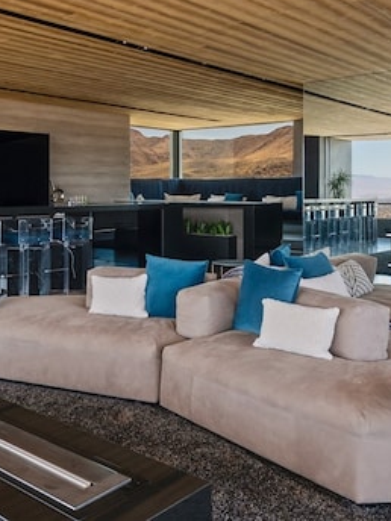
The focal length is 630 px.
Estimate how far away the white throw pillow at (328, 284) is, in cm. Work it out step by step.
Opposite edges: (300, 284), (350, 295)
Real span ≈ 36.7 cm
Span in the image = √((350 - 300)² + (295 - 284)²) = 51 px
Distance from the camera = focal length × real span / span in the image = 630 × 36.7 / 51 = 453.4 cm
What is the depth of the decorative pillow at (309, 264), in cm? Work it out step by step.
Opposite edges: (287, 267), (331, 262)
Real span ≈ 32.2 cm
Span in the image = √((331 - 287)² + (267 - 262)²) = 44 px
Distance from the camera = focal length × real span / span in the image = 630 × 32.2 / 44 = 461.0 cm
